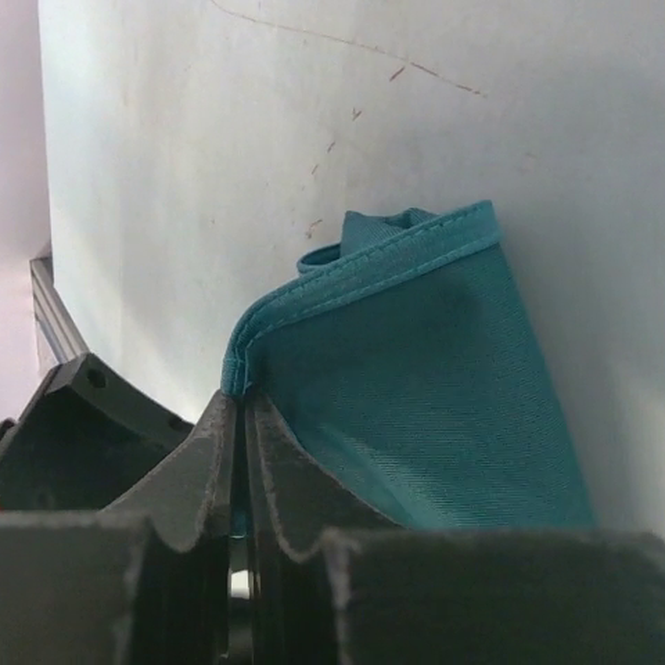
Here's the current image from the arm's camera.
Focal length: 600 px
What's the fingertip-to-target distance if the target is the napkin at [410, 402]?
Around 1.6 inches, I'd say.
